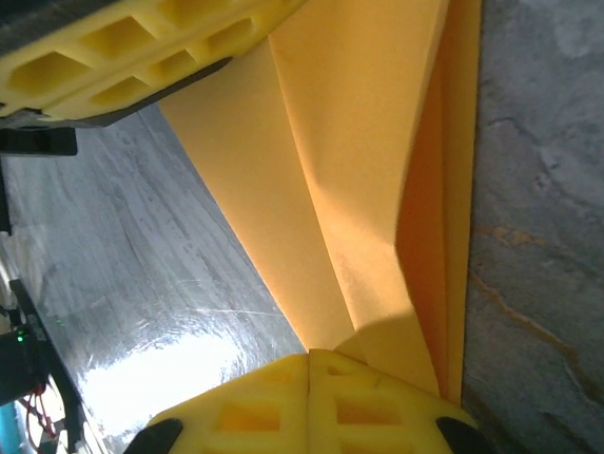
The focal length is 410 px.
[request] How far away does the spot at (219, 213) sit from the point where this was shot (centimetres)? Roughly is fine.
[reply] 12 centimetres
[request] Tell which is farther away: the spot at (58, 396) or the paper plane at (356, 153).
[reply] The spot at (58, 396)
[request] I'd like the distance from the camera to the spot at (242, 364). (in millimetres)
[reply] 124 millimetres
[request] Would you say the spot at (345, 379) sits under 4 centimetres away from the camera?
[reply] No
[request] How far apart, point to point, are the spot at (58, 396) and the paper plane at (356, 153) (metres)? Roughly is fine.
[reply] 0.38 metres
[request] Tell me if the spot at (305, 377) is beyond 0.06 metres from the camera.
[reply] Yes
